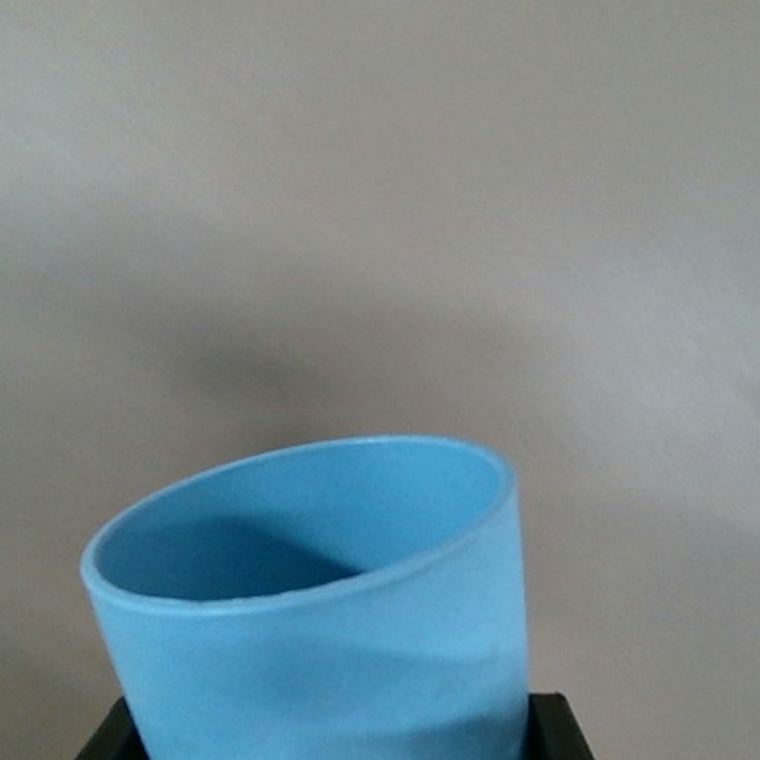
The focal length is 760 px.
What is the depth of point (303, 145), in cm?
26.5
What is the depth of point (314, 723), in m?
0.11
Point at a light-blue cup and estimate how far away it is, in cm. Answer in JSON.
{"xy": [308, 607], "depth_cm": 10.8}
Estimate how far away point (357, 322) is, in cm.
27.1
